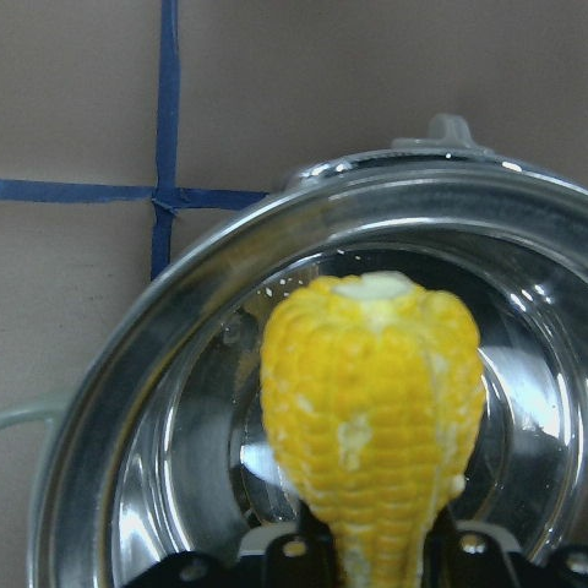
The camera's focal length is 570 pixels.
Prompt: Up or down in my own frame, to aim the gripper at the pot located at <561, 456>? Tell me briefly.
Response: You'd move down.

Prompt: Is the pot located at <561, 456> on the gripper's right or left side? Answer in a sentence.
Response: Measured against the claw, the pot located at <561, 456> lies right.

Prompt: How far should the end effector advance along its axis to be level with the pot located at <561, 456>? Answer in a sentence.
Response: Along where the gripper points, the separation between its tips and the pot located at <561, 456> is 8.9 cm.

